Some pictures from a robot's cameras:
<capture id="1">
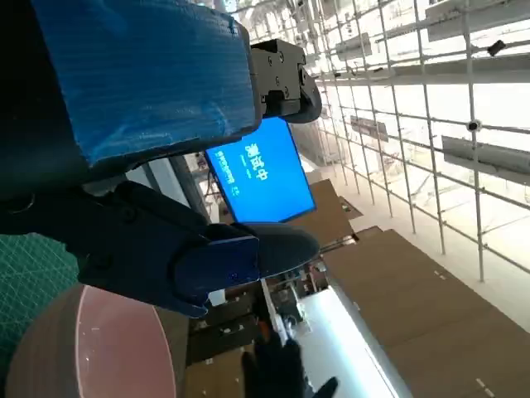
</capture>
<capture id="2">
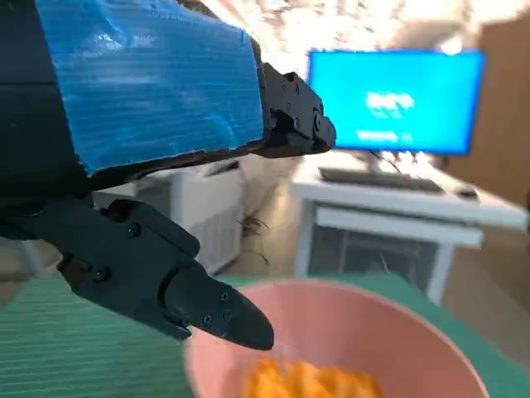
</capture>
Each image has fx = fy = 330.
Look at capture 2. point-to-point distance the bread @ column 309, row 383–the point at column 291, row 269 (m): 1.83
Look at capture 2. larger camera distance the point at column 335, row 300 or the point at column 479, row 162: point at column 479, row 162
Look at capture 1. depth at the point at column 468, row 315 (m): 2.17
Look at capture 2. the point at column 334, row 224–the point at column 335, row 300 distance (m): 0.78
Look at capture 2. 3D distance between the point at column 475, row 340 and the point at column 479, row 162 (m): 3.95
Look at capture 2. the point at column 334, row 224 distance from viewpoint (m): 1.07
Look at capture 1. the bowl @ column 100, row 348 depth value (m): 0.32
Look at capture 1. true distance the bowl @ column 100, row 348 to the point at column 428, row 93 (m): 3.75
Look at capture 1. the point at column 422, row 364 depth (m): 1.97
